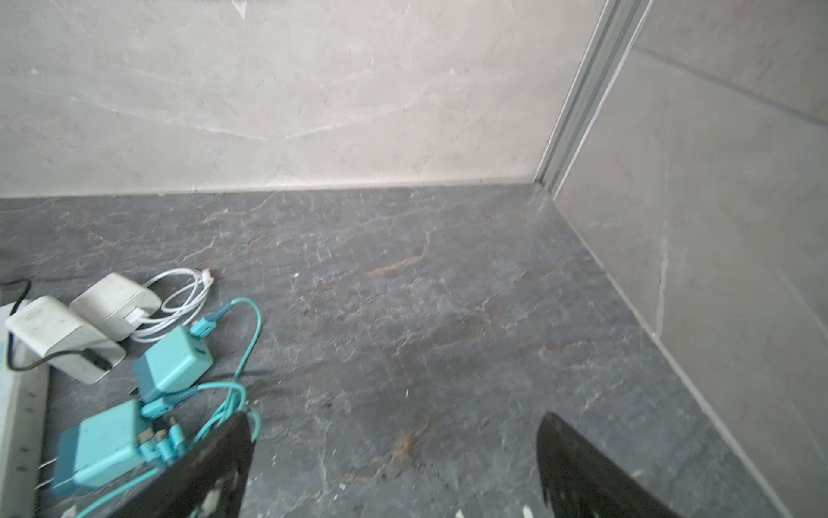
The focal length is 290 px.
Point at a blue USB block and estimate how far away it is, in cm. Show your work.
Location: (177, 360)
Edges: (153, 345), (186, 388)
Size in pixels = sqrt((186 - 153)^2 + (388 - 345)^2) = 54 px
True size: about 4.5 cm
Distance = focal length * true size / size in pixels = 290 * 4.5 / 54 = 24.2 cm
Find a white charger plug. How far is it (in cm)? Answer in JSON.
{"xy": [116, 304], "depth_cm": 26.6}
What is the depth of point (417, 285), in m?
0.33
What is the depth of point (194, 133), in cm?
40.3
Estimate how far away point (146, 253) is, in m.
0.35
